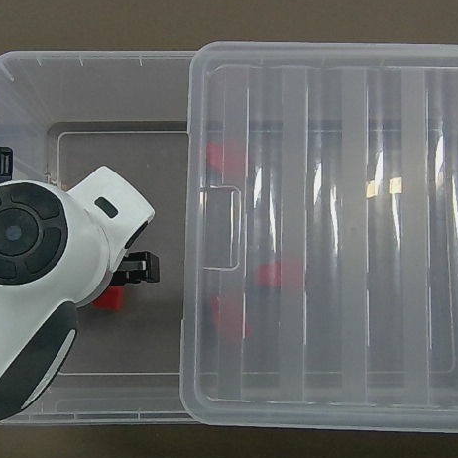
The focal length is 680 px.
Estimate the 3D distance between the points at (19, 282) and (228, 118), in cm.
33.7
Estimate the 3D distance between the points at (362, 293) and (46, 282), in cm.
34.4
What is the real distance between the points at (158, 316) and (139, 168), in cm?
19.2
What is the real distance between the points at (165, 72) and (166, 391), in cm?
40.8
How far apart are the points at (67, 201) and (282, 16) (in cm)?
53.3
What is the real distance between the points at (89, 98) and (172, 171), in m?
0.145
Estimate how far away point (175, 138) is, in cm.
87.3
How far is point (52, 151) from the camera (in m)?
0.874
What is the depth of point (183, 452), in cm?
83.3
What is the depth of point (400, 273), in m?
0.670
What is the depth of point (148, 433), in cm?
83.8
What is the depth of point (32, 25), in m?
0.891
